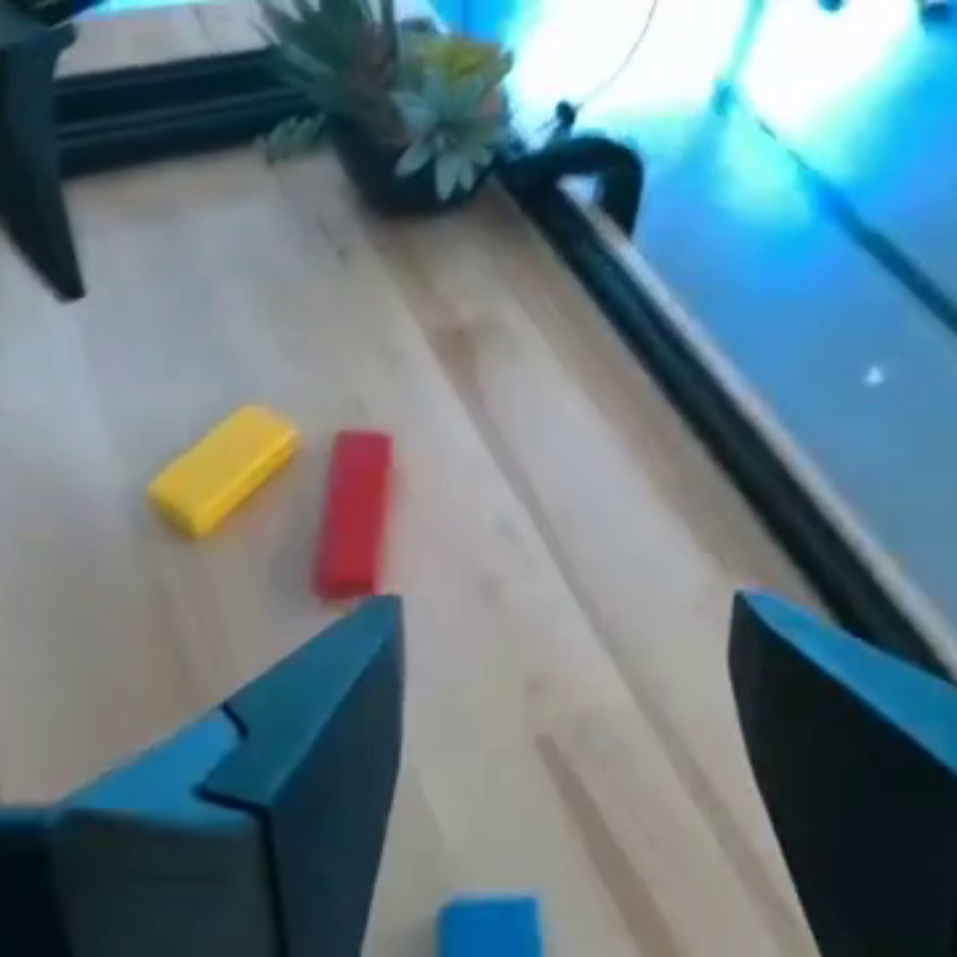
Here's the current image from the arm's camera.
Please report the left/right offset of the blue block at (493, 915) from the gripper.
0.011 m to the left
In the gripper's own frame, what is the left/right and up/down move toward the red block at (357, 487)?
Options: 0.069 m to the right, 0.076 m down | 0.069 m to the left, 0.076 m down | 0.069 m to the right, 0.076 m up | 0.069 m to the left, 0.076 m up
0.069 m to the left, 0.076 m down
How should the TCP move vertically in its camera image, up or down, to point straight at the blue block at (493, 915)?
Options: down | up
down
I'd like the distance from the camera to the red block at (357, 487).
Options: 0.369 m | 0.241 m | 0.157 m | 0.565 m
0.369 m
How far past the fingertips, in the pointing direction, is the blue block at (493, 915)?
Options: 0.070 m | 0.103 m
0.103 m
